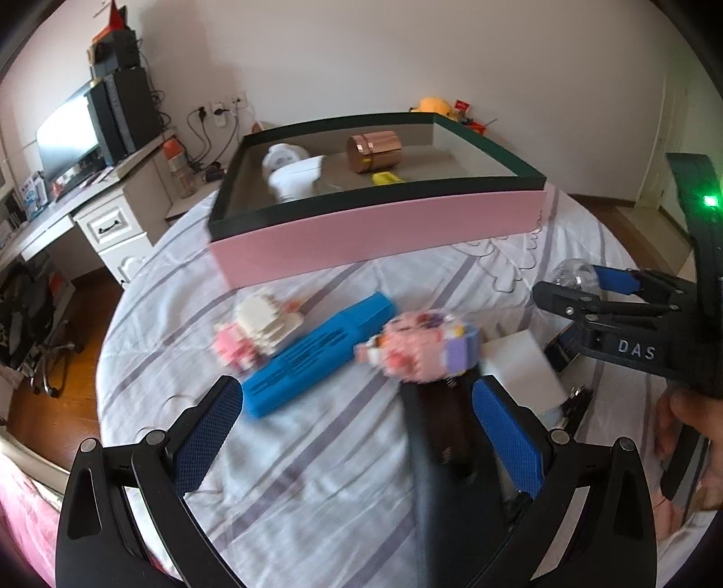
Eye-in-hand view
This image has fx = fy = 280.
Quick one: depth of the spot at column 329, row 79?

About 36.8 in from the camera.

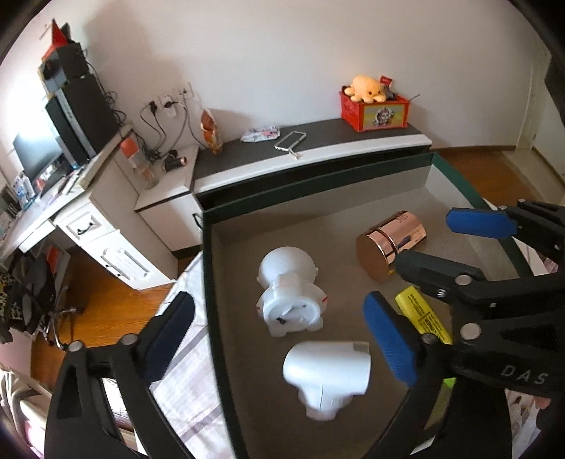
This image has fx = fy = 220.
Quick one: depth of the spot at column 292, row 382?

About 4.4 in from the camera.

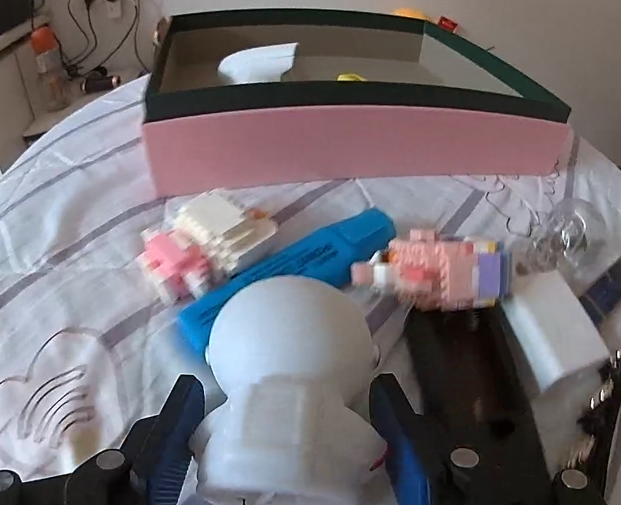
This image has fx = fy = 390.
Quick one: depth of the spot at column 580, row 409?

About 4.9 in from the camera.

